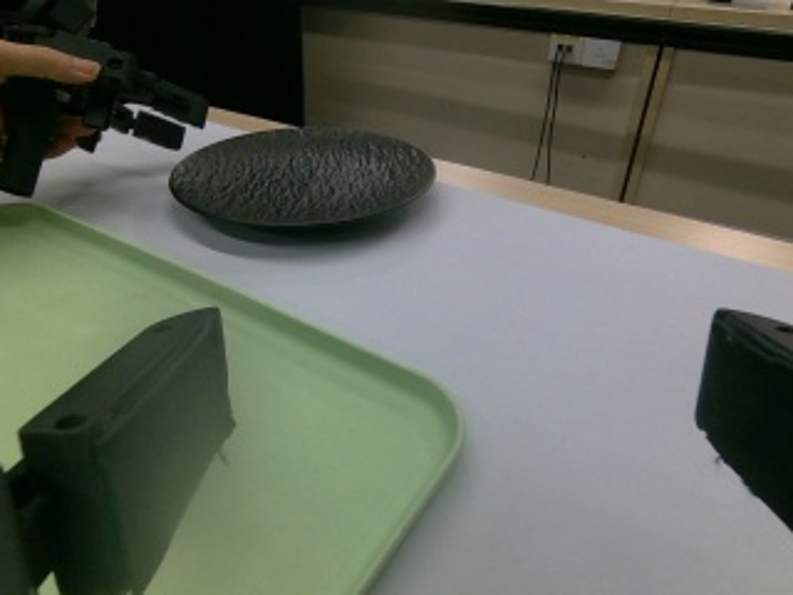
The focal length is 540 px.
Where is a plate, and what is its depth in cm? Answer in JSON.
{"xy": [301, 174], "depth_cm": 45.8}
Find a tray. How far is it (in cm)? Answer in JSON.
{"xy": [16, 308], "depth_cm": 29.8}
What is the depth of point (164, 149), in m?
0.52
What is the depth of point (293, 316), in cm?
28.5
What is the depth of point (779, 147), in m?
1.28
